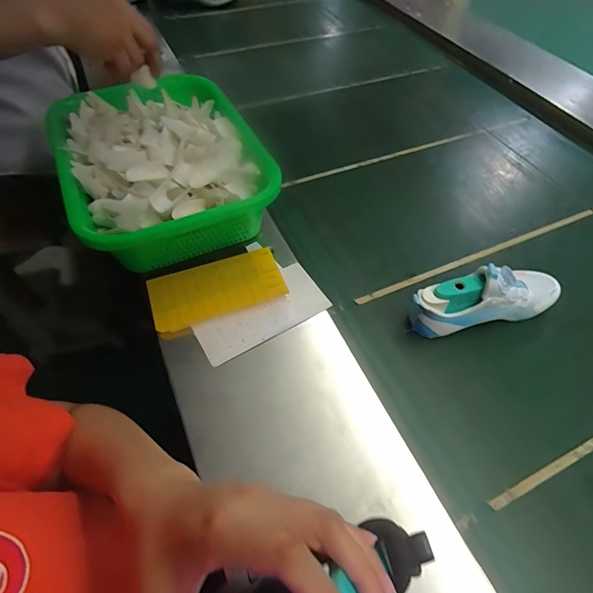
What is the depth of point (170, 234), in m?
0.556
